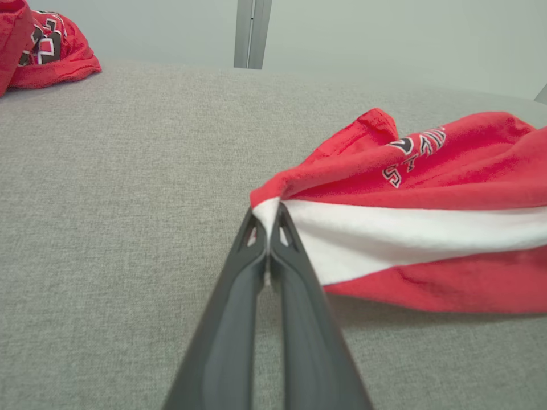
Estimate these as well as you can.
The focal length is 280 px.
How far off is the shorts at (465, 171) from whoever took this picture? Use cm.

About 18.7 cm.

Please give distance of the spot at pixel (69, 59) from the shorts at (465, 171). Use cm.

About 38.5 cm.

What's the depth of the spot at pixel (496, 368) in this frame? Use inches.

About 6.5 in.

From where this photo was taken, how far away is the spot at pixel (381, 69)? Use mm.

About 753 mm.

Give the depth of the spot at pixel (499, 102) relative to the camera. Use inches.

About 18.6 in.

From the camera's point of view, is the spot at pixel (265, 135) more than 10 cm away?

Yes.

